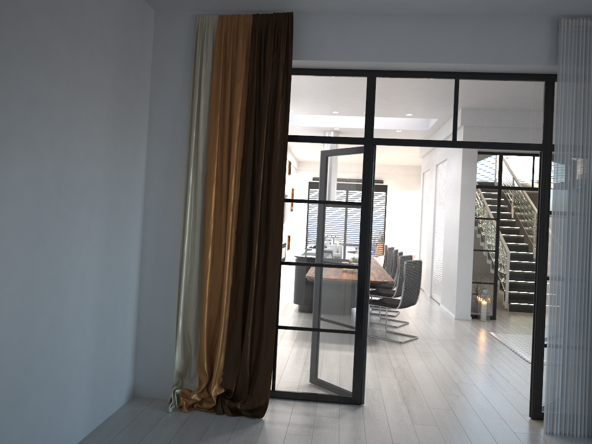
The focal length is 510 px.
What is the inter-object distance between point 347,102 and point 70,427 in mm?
3021

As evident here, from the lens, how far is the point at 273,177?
3846 millimetres

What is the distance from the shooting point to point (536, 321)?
3995mm

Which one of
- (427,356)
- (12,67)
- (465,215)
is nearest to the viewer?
(12,67)

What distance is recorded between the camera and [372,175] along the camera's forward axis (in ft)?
13.5

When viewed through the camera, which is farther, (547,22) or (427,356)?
(427,356)

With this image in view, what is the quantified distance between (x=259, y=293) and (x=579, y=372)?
2389 mm

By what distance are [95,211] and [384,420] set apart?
2.55 meters

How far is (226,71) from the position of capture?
3993mm

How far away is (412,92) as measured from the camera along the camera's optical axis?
4.13 m

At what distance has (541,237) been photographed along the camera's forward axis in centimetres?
400

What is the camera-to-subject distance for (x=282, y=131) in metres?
3.87

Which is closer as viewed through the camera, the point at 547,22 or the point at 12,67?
the point at 12,67

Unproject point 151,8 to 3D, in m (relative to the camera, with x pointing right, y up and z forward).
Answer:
(-1.14, 1.58, 4.05)

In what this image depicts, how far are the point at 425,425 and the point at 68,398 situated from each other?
8.07ft

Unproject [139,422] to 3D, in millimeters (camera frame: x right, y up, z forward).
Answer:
(-1091, -1486, 3563)

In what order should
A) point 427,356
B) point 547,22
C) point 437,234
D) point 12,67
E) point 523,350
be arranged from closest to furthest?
point 12,67 < point 547,22 < point 427,356 < point 523,350 < point 437,234

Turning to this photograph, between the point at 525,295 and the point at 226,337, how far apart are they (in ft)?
24.0

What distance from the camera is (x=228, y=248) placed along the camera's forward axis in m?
3.87

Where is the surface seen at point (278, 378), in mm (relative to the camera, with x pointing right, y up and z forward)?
(-139, -1387, 4171)

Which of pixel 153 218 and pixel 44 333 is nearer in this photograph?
pixel 44 333

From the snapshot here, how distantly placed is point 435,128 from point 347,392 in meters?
2.24

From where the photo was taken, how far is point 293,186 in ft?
13.8
